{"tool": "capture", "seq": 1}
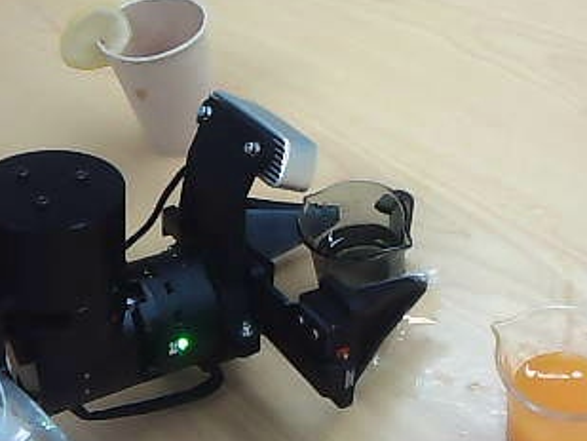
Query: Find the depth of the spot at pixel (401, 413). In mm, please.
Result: ~439 mm
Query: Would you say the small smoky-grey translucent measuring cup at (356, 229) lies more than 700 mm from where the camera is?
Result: No
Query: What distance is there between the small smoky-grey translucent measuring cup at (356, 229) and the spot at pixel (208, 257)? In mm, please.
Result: ~97 mm
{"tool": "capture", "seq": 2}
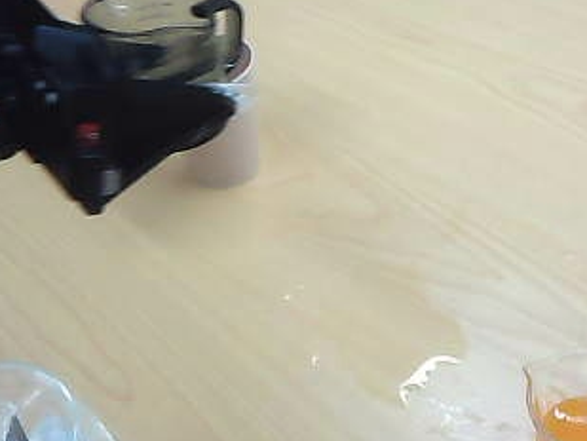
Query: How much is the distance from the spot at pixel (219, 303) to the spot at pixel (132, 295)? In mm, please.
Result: ~60 mm
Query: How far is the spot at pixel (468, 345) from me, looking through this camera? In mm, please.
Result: ~497 mm
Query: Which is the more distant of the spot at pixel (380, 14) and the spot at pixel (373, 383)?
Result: The spot at pixel (380, 14)
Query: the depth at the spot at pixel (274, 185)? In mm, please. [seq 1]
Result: ~378 mm
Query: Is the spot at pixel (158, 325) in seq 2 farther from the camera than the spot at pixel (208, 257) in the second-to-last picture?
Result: Yes
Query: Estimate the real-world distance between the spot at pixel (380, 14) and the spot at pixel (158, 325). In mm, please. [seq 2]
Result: ~380 mm
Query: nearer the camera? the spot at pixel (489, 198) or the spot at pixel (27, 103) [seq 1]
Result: The spot at pixel (489, 198)
